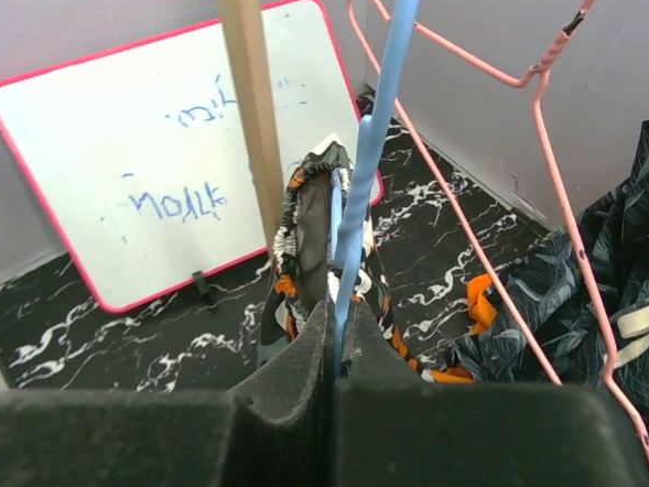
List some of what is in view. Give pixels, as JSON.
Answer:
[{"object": "hanger", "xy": [369, 174]}]

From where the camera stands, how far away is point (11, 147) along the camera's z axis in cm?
58.1

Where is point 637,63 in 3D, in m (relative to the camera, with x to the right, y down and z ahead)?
(0.361, -0.209, 0.521)

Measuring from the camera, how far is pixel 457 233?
28.86 inches

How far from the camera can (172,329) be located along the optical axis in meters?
0.655

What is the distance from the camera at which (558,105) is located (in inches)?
24.89

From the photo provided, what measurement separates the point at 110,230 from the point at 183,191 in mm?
101

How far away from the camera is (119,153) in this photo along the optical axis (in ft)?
2.011

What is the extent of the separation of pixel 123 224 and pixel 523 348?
509mm

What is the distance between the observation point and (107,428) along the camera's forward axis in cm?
3.3

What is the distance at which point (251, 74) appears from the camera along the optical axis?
0.269 m

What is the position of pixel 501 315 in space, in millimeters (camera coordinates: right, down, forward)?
(205, 83, 533)

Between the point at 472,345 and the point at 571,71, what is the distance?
0.374 meters

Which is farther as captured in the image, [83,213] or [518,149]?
[518,149]

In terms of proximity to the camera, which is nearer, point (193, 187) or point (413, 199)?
point (193, 187)

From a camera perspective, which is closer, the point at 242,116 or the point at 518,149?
the point at 242,116

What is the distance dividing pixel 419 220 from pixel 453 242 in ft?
0.213

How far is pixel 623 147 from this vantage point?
23.04 inches
